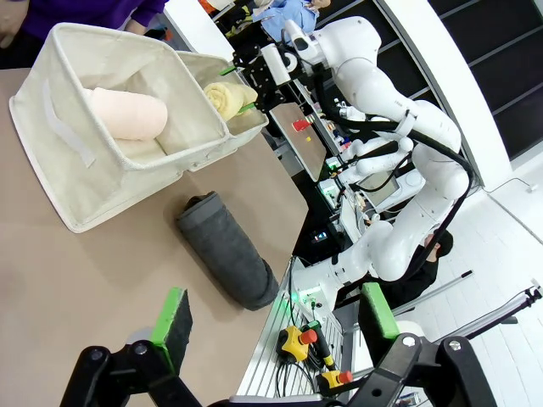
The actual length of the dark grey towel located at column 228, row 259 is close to 22.4 cm.
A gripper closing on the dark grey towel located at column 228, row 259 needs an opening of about 8.8 cm.
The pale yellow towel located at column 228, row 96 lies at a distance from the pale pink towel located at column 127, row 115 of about 23.1 cm.
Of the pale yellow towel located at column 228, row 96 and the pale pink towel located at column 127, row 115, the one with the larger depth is the pale yellow towel.
